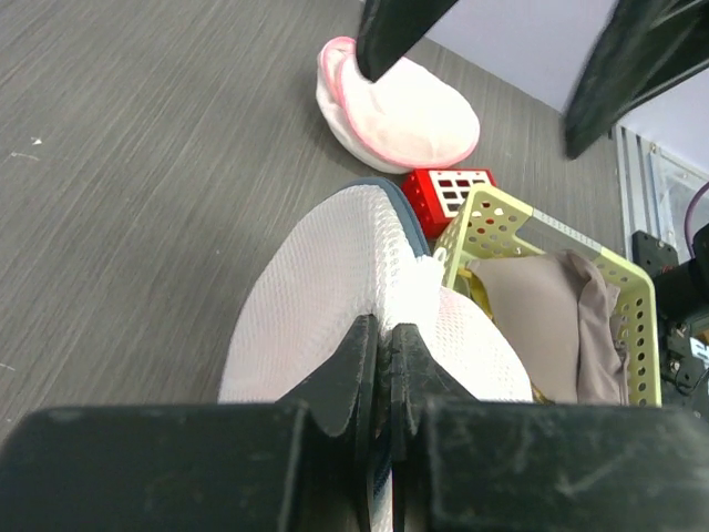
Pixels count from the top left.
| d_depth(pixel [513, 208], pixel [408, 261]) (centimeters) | 27.8 |
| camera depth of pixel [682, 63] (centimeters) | 13.5 |
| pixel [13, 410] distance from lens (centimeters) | 30.7 |
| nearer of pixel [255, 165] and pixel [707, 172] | pixel [255, 165] |
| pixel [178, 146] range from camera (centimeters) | 43.4 |
